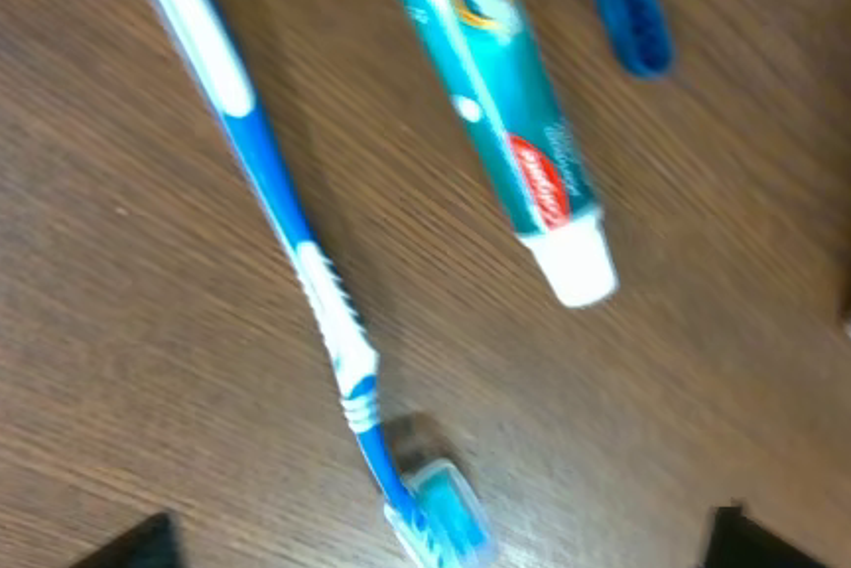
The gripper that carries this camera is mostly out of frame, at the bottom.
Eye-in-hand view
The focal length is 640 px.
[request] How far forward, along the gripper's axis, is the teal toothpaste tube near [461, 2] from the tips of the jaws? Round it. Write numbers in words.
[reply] eight centimetres
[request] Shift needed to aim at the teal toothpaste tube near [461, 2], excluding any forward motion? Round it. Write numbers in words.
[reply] zero centimetres right, then seven centimetres up
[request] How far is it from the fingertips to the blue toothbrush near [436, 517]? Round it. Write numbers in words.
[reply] nine centimetres
